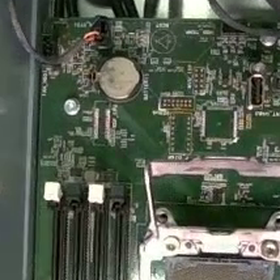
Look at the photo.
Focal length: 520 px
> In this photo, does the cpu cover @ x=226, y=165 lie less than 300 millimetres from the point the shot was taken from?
yep
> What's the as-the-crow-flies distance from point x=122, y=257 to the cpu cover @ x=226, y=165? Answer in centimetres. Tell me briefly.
The Euclidean distance from point x=122, y=257 to the cpu cover @ x=226, y=165 measures 8.6 centimetres.
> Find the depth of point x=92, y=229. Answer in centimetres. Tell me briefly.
Point x=92, y=229 is at a depth of 25.3 centimetres.
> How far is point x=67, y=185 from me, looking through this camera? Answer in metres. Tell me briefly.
From where the picture was taken, point x=67, y=185 is about 0.240 metres away.
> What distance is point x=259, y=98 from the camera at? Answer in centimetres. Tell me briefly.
The z-distance from the camera to point x=259, y=98 is 23.2 centimetres.
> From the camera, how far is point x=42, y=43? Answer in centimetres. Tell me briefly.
Point x=42, y=43 sits 25.2 centimetres from the camera.
